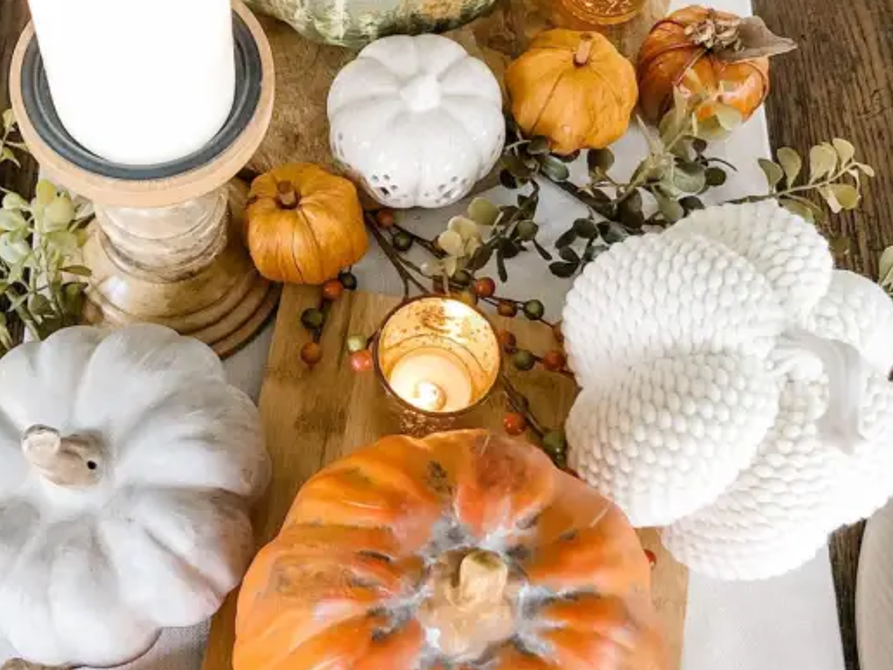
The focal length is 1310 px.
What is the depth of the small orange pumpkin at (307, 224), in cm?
79.6
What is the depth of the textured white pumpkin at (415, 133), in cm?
79.8
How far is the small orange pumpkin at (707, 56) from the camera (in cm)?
87.2
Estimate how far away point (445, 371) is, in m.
0.75
